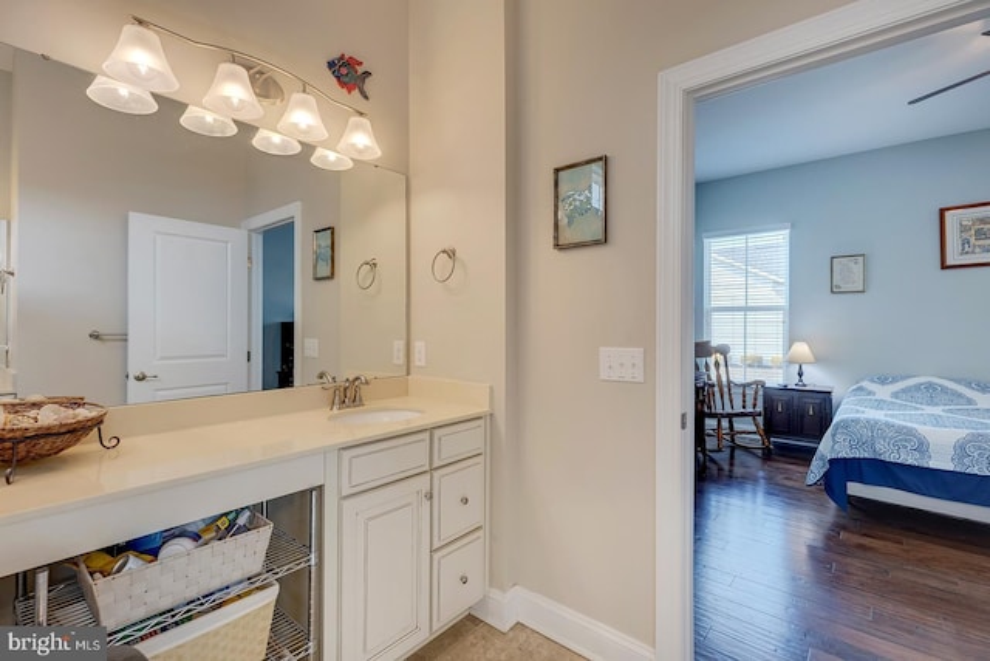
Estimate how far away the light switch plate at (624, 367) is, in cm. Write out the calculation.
Opposite edges: (598, 365), (644, 365)
Actual size: about 16.9 cm
Size in the image = 644 - 598 = 46 px
Focal length: about 450 px
Distance from the camera = focal length * actual size / size in the image = 450 * 16.9 / 46 = 165.3 cm
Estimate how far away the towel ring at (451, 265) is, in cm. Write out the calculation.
Opposite edges: (443, 247), (443, 283)
Actual size: about 16.5 cm
Size in the image = 283 - 247 = 36 px
Distance from the camera = focal length * actual size / size in the image = 450 * 16.5 / 36 = 206.2 cm
